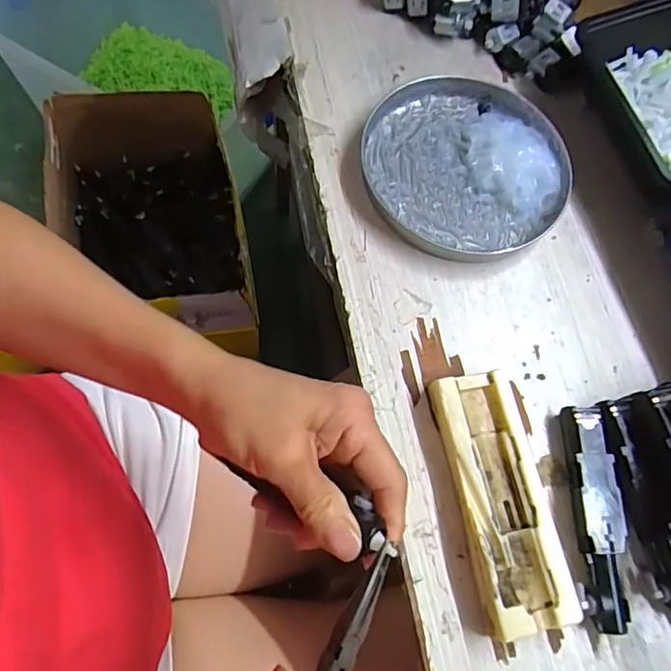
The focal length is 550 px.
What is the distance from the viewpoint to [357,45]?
424 millimetres

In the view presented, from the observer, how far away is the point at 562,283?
14.70 inches

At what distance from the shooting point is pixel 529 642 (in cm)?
29.6

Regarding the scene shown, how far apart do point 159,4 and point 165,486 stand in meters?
1.14

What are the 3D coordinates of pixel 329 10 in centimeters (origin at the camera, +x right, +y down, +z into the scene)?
(-0.5, -26.0, 43.7)

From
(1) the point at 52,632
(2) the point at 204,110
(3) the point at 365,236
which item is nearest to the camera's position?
(1) the point at 52,632

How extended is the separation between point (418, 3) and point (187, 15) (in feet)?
3.00

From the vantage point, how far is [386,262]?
366mm

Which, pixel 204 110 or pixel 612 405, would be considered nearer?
pixel 612 405

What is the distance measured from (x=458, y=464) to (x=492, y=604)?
0.237 ft

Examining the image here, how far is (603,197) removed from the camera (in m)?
0.41

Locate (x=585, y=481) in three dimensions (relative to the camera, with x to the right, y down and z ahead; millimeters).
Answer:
(141, 82, 308)

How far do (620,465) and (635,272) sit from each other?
0.505ft

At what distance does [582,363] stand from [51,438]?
34.0 cm

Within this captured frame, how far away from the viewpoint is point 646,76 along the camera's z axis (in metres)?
0.41

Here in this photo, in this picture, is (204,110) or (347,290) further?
(204,110)

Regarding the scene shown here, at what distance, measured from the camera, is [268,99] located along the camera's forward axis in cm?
42.9

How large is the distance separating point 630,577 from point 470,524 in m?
0.10

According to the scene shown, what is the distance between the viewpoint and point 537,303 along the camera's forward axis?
36.6 centimetres

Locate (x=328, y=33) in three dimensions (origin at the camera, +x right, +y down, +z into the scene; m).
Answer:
(-0.006, -0.236, 0.427)

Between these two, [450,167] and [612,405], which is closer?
[612,405]

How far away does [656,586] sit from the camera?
0.30 meters

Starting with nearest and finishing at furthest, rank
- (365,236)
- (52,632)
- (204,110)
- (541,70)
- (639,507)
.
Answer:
(52,632), (639,507), (365,236), (541,70), (204,110)
